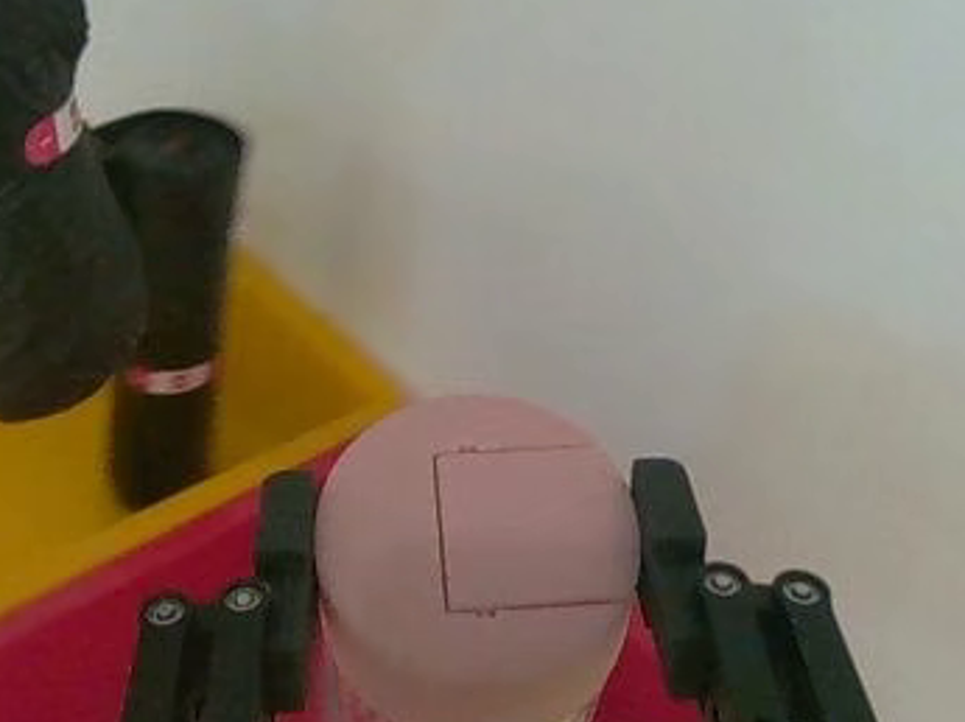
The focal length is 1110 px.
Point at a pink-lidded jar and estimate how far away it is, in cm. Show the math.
Location: (474, 521)
Opposite edges: (320, 579), (635, 553)
Size in the image = √((635 - 320)² + (579 - 553)²) = 316 px
True size ≈ 4.6 cm
Distance from the camera = focal length × true size / size in the image = 1110 × 4.6 / 316 = 16.2 cm
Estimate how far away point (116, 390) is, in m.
0.416
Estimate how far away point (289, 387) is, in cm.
46.8
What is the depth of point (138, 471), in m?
0.430
